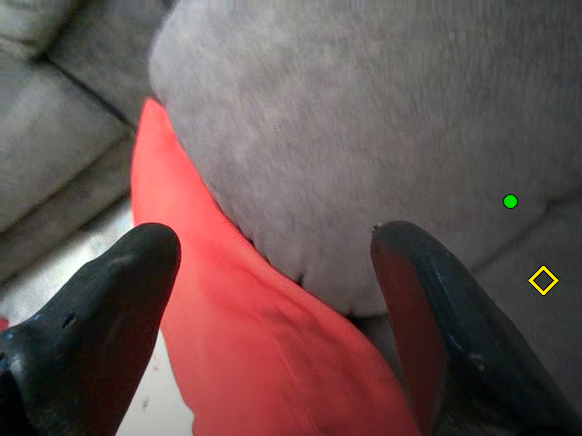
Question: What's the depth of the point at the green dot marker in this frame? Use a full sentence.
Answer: Measured from the camera, the point at the green dot marker is 19 cm away.

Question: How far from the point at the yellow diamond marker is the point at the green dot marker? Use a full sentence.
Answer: Taking depth into account, the point at the green dot marker and the point at the yellow diamond marker are 6 cm apart.

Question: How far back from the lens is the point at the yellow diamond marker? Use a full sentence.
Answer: Measured from the camera, the point at the yellow diamond marker is 21 cm away.

